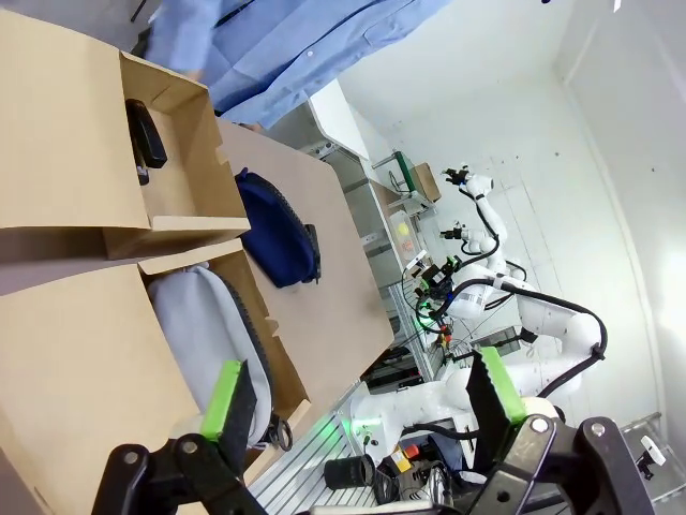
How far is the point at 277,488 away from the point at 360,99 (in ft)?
9.04

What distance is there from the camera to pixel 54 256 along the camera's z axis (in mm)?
318

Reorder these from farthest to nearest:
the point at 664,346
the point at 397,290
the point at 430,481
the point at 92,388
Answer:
the point at 664,346 > the point at 397,290 > the point at 430,481 > the point at 92,388

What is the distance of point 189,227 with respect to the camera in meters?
0.40

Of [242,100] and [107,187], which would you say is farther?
[242,100]

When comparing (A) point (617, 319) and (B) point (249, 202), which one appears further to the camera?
(A) point (617, 319)

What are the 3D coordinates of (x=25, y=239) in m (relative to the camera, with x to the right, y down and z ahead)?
(-0.311, -0.023, 0.289)

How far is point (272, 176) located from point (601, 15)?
2.91m

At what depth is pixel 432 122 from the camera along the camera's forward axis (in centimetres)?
328.5

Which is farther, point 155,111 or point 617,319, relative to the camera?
point 617,319

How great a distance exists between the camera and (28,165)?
0.23 m

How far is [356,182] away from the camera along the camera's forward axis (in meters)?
2.83

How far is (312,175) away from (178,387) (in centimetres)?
81.2

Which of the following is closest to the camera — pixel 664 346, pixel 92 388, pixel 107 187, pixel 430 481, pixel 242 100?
pixel 92 388

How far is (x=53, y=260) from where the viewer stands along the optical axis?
1.039ft

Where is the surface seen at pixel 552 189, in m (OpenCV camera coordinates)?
(1.802, -0.635, 2.980)

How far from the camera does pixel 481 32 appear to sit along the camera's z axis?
7.619 feet

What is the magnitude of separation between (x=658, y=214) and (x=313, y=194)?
2.83 m

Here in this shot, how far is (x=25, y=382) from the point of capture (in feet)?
0.56

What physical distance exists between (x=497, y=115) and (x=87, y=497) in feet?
11.88

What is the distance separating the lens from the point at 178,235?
0.41 metres

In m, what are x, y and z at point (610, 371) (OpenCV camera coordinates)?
(2.362, 0.959, 2.778)

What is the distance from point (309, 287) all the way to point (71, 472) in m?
0.65
